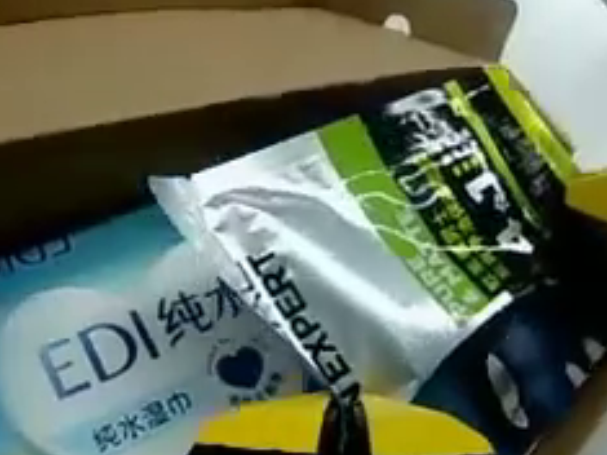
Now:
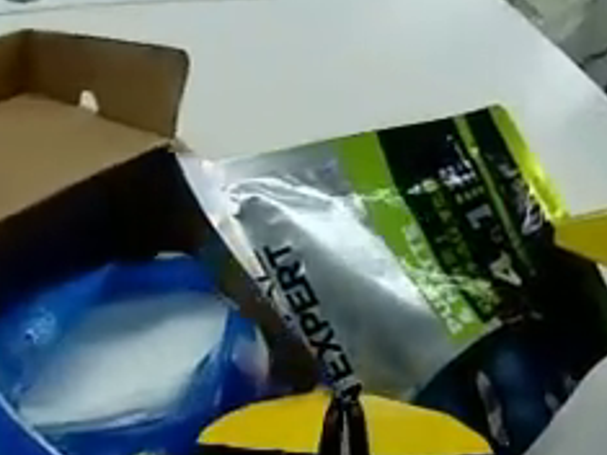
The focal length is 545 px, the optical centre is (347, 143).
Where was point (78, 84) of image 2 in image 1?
[385, 7]
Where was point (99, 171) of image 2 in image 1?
[452, 67]
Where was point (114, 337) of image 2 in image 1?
hidden
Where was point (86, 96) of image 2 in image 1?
[395, 19]
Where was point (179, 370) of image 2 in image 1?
hidden
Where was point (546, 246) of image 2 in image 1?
moved
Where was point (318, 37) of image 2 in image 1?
[516, 39]
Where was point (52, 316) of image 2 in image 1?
hidden
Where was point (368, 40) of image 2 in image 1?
[551, 53]
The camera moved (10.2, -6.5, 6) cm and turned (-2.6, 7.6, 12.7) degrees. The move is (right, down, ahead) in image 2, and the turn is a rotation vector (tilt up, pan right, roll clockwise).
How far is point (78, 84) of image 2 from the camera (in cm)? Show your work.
In image 1: (385, 7)
Lens distortion: too large to triangulate
Depth by eye ≈ 26.3 cm
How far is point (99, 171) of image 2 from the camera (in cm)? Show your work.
In image 1: (452, 67)
Lens distortion: too large to triangulate
Depth by eye ≈ 19.5 cm
